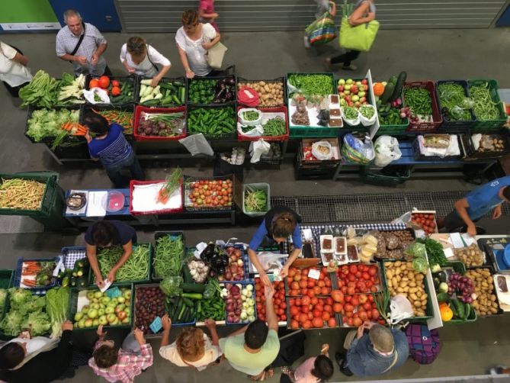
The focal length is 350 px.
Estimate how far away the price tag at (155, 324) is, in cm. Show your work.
Edges: (156, 316), (156, 333)
Actual size ≈ 23.3 cm
Size in the image = 333 - 316 = 17 px
Depth = focal length × actual size / size in the image = 350 × 23.3 / 17 = 479.7 cm
